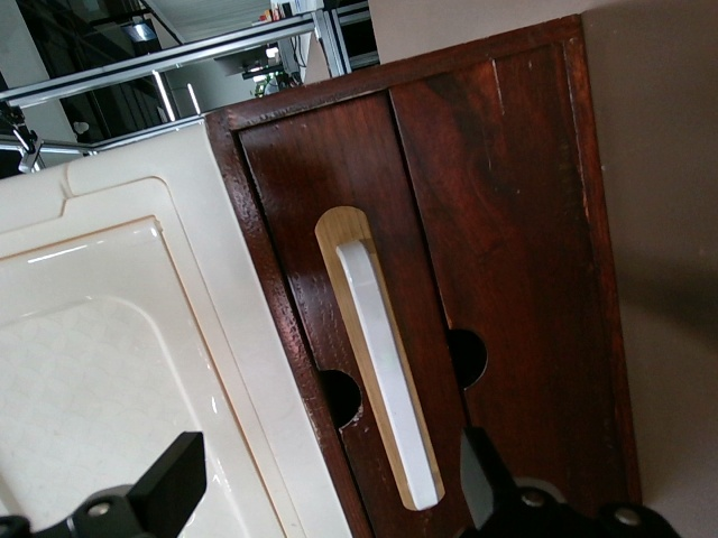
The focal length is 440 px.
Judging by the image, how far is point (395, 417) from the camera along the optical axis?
0.23 metres

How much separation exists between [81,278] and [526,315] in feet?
0.82

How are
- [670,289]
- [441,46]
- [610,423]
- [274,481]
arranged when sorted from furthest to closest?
1. [441,46]
2. [610,423]
3. [274,481]
4. [670,289]

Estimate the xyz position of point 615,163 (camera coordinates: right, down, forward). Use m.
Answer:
(0.140, -0.062, 0.239)

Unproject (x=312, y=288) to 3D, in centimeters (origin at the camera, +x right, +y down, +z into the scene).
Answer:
(-2.8, 0.7, 24.3)

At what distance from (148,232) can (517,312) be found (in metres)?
0.21

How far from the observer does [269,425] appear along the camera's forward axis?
0.26 meters

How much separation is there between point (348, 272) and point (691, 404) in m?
0.20

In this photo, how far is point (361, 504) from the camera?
28.5 centimetres

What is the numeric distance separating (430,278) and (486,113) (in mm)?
95

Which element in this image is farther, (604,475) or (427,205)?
(604,475)

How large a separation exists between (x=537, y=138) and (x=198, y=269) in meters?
0.20

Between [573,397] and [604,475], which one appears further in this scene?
[604,475]

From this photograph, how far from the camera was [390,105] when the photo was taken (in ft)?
0.74

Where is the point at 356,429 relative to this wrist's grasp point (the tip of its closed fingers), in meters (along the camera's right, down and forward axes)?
(0.008, 0.043, 0.106)

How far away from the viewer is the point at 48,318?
0.746 feet

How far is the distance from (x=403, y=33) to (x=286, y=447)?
470mm

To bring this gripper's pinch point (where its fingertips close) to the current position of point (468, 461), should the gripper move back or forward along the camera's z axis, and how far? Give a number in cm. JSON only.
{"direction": "back", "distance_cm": 2.8}

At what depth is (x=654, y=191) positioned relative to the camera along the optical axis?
218mm

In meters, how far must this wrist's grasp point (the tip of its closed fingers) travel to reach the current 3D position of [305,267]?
0.10

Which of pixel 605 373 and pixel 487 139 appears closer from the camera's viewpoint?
pixel 487 139

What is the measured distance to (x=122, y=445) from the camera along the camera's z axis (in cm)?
25.2

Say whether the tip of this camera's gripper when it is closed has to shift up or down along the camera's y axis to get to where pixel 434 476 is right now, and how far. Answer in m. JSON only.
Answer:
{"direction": "down", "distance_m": 0.067}

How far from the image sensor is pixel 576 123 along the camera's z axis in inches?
9.47

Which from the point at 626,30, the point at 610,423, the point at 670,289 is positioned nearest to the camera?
the point at 626,30

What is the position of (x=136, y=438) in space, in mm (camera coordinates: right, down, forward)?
(-132, 95, 252)

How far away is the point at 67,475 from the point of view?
25.2cm
